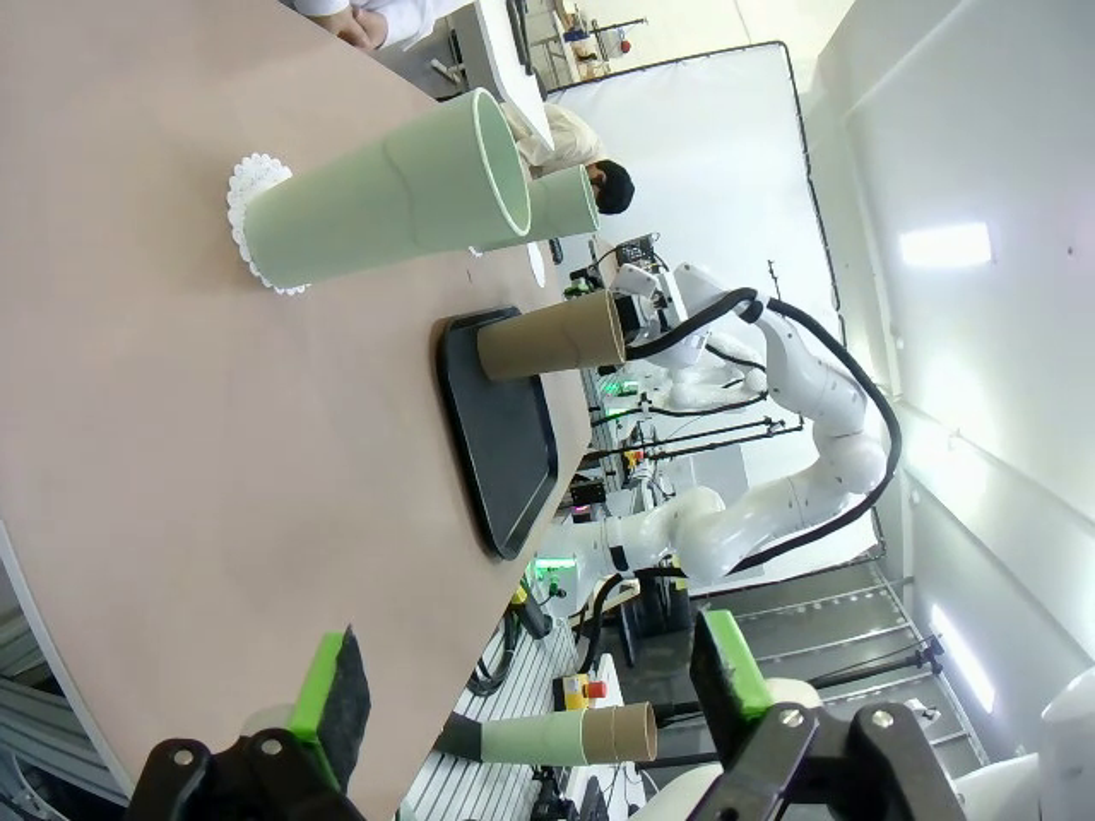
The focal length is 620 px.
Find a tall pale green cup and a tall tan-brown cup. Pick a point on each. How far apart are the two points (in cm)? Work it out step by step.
Tall pale green cup: at (565, 206), depth ≈ 70.2 cm
Tall tan-brown cup: at (568, 334), depth ≈ 64.7 cm
Gap across the image ≈ 16.3 cm
Depth gap = 70.2 - 64.7 = 5.5 cm
Total distance = sqrt(gap across the image^2 + depth gap^2) = sqrt(16.3^2 + 5.5^2) = 17.2 cm
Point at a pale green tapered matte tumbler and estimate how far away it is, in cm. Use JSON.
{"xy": [438, 187], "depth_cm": 28.7}
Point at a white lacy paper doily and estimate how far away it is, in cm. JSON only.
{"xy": [257, 171], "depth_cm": 35.0}
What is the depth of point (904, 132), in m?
2.907
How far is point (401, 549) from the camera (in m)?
0.456
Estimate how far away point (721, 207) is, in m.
3.330
